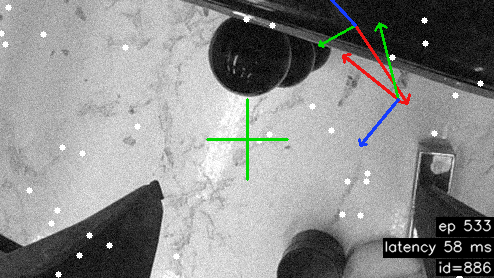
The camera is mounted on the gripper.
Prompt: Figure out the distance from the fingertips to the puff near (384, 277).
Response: 204 millimetres

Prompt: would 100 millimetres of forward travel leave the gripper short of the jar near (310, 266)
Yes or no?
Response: no

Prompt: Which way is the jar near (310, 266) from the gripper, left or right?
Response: right

